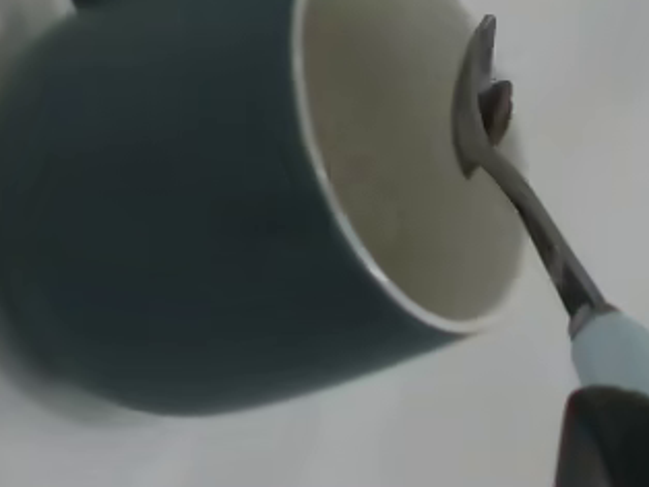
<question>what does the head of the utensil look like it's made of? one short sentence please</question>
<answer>it looks like it's made of metal.</answer>
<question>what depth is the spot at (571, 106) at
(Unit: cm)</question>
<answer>About 54.2cm.</answer>
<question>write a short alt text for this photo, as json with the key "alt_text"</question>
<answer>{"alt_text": "a dark teal mug with a pale inside lies on a white surface while a utensil with a light blue handle is held by its opening"}</answer>
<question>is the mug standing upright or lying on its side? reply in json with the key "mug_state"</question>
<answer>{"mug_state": "lying on its side"}</answer>
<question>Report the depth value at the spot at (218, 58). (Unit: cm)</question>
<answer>About 22.0cm.</answer>
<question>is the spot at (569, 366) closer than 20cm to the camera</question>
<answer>Nope.</answer>
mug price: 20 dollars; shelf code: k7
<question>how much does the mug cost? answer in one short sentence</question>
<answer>the mug costs 20 dollars.</answer>
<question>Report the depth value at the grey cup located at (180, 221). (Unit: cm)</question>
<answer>About 22.2cm.</answer>
